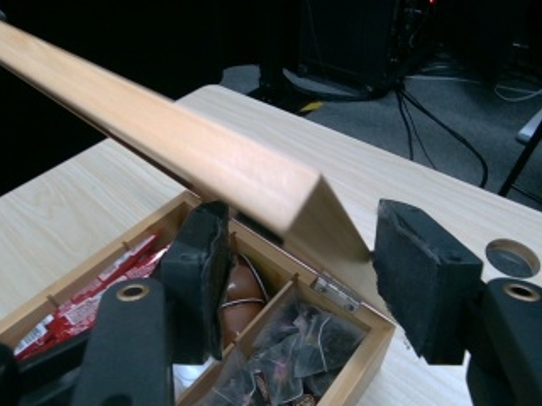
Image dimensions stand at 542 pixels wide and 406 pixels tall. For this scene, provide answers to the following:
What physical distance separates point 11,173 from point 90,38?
1.512ft

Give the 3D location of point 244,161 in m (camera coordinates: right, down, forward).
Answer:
(-0.005, -0.007, 0.064)

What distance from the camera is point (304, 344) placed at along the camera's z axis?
257 mm

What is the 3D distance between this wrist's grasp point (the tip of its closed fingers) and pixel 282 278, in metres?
0.196

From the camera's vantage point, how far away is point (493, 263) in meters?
0.373

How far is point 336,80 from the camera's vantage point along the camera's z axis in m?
1.810

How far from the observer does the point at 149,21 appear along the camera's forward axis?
1.237m

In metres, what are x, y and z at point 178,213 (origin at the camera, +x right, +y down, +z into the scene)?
(-0.089, 0.011, 0.356)

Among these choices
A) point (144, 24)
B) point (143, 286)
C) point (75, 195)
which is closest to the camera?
point (143, 286)

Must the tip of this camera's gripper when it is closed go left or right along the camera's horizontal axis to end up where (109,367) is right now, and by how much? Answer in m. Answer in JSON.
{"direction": "left", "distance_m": 0.030}

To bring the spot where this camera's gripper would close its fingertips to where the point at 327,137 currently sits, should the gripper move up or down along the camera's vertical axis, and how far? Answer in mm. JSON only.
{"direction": "up", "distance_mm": 102}

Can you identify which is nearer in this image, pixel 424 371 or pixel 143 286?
pixel 143 286

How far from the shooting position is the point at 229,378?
0.813ft

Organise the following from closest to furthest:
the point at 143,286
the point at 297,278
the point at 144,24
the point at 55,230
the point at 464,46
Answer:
1. the point at 143,286
2. the point at 297,278
3. the point at 55,230
4. the point at 144,24
5. the point at 464,46

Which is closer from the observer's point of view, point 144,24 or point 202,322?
point 202,322

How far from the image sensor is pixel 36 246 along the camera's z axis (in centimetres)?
42.6

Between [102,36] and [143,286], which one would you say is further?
[102,36]

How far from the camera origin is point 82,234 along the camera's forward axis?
435 millimetres

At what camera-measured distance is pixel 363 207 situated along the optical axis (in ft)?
1.433

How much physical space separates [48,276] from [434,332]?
1.401ft

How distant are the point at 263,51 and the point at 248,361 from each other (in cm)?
151.6

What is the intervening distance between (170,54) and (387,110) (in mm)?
979

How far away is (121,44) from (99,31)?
8.2cm

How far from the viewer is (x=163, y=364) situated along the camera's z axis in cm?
4.9

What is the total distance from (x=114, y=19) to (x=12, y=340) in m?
1.133

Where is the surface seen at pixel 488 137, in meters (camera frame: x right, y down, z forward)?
(0.896, -0.269, 1.509)

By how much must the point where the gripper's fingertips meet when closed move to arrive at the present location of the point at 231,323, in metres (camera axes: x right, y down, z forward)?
(-0.039, 0.087, 0.171)
